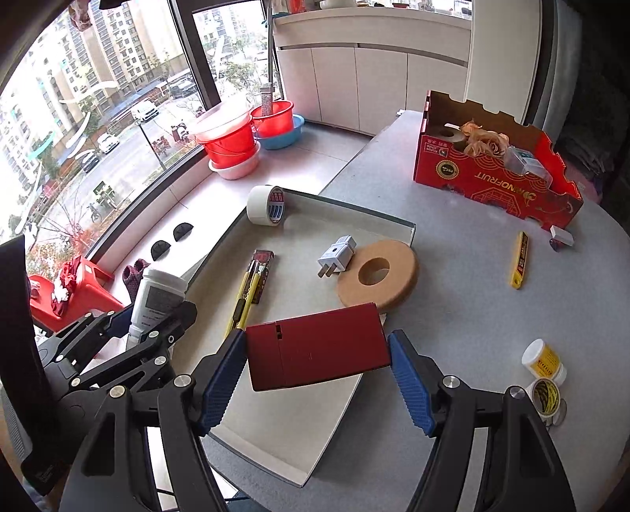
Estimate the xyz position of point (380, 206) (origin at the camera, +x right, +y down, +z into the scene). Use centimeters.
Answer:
(8.6, -8.6, 31.9)

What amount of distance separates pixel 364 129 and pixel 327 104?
0.285 m

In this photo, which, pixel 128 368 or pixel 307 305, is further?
pixel 307 305

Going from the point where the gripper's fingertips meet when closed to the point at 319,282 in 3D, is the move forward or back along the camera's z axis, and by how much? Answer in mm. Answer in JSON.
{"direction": "forward", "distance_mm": 134}

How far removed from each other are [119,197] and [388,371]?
5.255 feet

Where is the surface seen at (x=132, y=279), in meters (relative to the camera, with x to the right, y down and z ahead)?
(-0.835, 0.045, 0.865)

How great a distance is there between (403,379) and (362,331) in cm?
3.2

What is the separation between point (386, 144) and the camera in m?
0.402

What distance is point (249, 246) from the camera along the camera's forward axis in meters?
0.302

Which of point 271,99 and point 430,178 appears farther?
point 271,99

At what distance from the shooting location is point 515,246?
0.851 ft

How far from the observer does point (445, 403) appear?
0.214 ft

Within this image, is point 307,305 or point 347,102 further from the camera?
point 347,102

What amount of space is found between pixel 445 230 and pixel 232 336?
288 millimetres

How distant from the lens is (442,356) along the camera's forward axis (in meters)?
0.210

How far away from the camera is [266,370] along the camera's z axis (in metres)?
0.105

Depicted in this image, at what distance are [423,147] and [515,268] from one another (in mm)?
202

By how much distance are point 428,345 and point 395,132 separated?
41.5 centimetres

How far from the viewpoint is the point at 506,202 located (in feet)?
0.906

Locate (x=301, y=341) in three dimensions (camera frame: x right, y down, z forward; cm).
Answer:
(-0.7, 3.4, 11.0)

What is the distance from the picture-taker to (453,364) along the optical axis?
20.3cm

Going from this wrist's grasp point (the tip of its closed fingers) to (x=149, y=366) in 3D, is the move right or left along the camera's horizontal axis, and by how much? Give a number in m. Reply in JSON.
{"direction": "left", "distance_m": 0.087}

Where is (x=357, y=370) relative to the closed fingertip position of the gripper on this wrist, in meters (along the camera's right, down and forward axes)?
(0.017, 0.010, -0.024)

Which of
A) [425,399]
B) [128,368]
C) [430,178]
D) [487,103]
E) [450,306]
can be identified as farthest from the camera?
[487,103]

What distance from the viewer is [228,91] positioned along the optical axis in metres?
1.178

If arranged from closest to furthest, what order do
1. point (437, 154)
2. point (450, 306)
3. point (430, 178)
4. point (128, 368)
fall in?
point (128, 368) → point (450, 306) → point (437, 154) → point (430, 178)

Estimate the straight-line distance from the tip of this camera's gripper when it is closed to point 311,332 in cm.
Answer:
1.9
